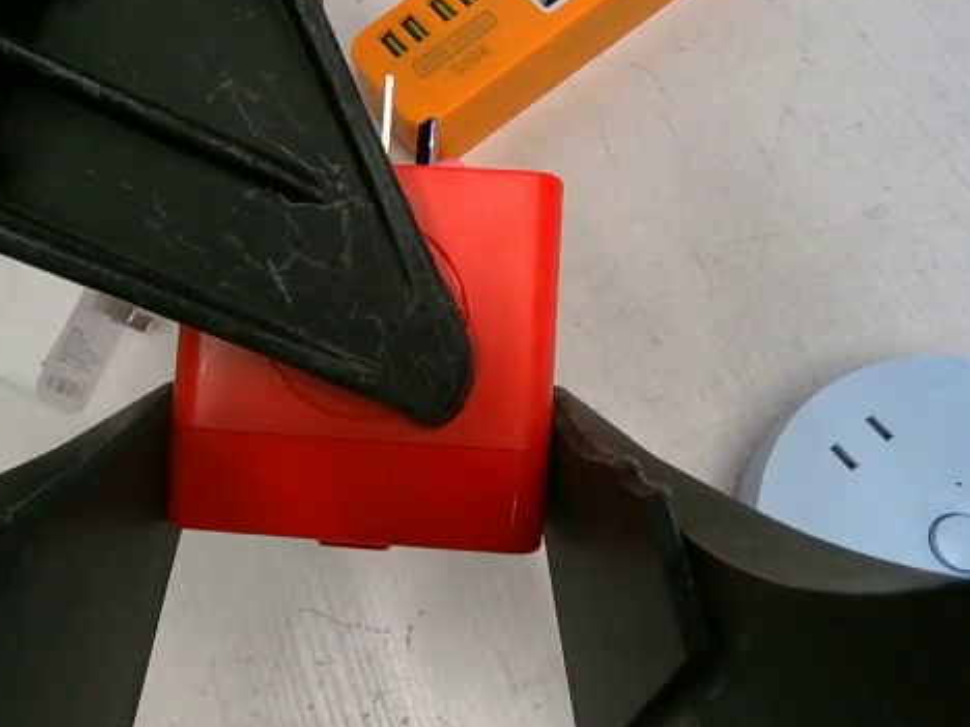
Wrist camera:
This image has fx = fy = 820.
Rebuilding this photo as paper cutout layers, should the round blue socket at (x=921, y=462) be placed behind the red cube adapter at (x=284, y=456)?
Yes
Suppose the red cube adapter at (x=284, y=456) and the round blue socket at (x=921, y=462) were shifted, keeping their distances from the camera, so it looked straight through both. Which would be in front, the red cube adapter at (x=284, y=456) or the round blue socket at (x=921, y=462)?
The red cube adapter
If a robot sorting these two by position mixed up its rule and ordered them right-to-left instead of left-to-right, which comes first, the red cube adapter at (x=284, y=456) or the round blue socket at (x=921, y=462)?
The round blue socket
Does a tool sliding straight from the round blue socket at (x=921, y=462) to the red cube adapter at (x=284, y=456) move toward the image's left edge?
Yes
